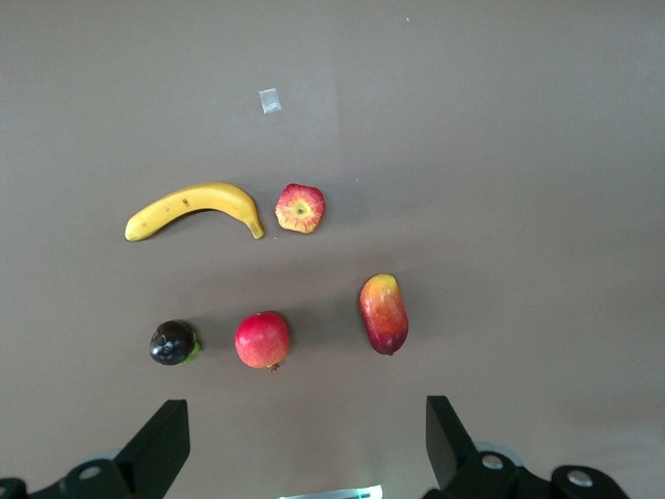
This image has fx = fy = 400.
**hey, is the pomegranate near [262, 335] to the right of the gripper right now? Return a boolean.**
false

**Moving the red apple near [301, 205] toward the pomegranate: up or down, as seen in the picture?**
down

**vertically in the picture, does the yellow banana go down or up to reach the elongated red-yellow fruit near [381, 306]?**
down

**Which way in the frame, right or left, does the yellow banana need to be nudged to align with the gripper?**
right

**Keeping the elongated red-yellow fruit near [381, 306] where it is, which way must the pomegranate be moved to reach it, right or left?**
right

**is the robot's hand on the left or right of the red apple in this shot?**
right

**Is a 900 mm forward movement of the gripper going to overshoot the elongated red-yellow fruit near [381, 306] with the fingertips? Return a boolean.**
true

